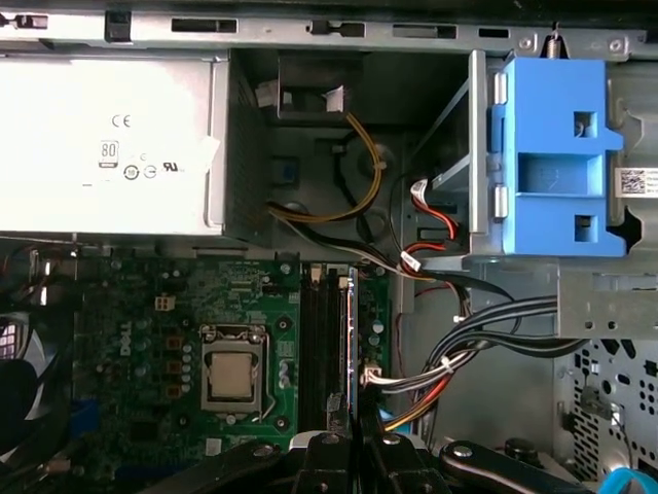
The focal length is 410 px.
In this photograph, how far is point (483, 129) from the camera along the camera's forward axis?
169 millimetres

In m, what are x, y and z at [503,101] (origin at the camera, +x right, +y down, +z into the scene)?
(0.074, -0.064, 0.171)

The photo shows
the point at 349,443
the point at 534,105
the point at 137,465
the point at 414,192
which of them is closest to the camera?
the point at 349,443

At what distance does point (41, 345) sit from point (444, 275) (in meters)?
0.250

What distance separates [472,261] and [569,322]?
0.151ft

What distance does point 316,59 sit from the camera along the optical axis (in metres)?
0.176

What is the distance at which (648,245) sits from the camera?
0.169 m

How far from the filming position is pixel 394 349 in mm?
325

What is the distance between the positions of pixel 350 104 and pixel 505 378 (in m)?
0.269

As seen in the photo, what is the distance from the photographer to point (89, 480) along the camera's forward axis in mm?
299

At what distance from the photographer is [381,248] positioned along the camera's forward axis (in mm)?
327

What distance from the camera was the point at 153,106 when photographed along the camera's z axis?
0.176 meters

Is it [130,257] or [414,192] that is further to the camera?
[130,257]

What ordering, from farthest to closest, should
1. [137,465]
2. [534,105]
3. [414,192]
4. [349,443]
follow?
[137,465]
[414,192]
[534,105]
[349,443]

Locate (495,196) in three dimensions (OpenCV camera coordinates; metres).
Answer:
(0.071, -0.024, 0.171)

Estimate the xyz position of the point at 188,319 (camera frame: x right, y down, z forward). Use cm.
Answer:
(-10.7, 5.2, 31.3)

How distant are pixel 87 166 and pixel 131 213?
0.028 m

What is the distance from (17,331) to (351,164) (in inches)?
9.78

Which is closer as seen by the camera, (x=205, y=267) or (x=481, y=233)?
(x=481, y=233)

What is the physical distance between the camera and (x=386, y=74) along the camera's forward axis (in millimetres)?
206

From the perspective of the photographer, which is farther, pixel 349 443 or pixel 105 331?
pixel 105 331

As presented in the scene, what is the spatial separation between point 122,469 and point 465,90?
34.7cm

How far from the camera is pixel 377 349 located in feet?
1.026
